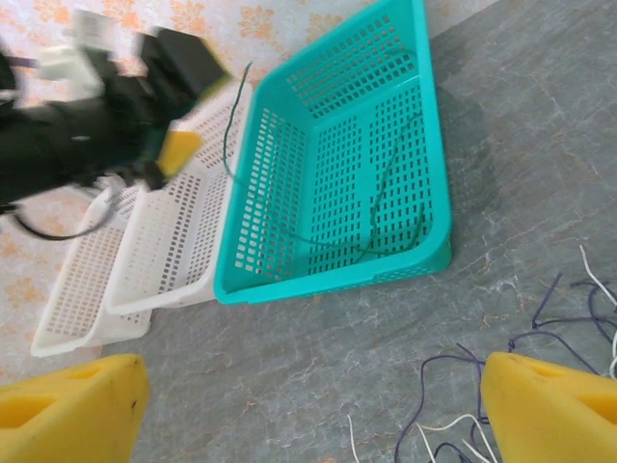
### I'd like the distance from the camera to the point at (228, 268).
Its depth is about 417 mm.

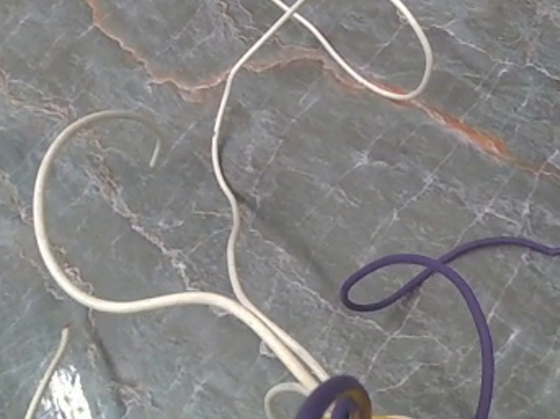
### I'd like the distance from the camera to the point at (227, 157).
Its depth is about 203 mm.

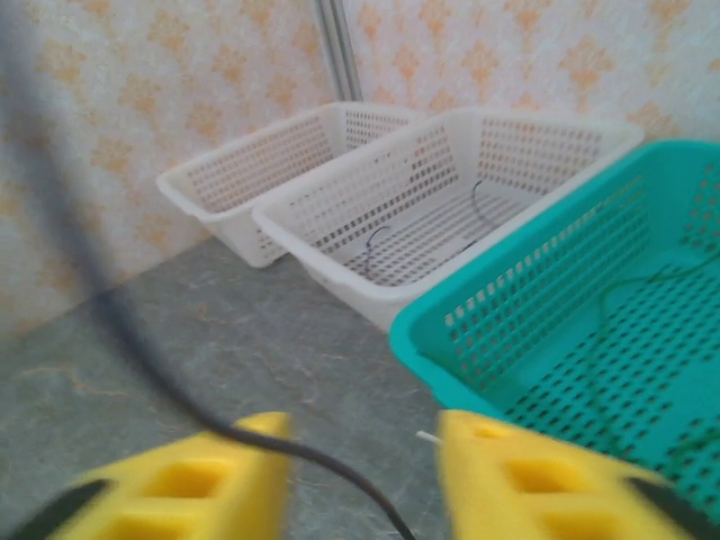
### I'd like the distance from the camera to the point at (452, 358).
Its depth is about 306 mm.

